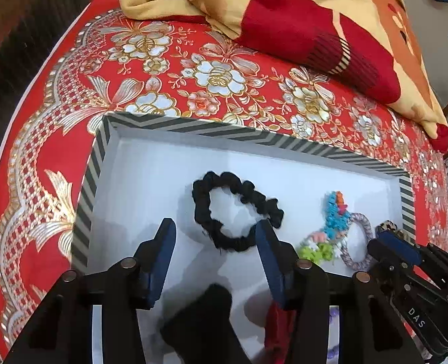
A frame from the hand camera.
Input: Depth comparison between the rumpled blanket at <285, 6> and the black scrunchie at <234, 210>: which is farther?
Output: rumpled blanket
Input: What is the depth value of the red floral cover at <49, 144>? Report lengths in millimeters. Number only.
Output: 134
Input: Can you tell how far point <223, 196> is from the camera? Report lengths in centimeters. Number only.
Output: 15.8
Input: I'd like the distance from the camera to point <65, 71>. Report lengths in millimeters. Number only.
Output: 152
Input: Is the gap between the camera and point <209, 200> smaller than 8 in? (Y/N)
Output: Y
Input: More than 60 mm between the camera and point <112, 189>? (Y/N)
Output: Y
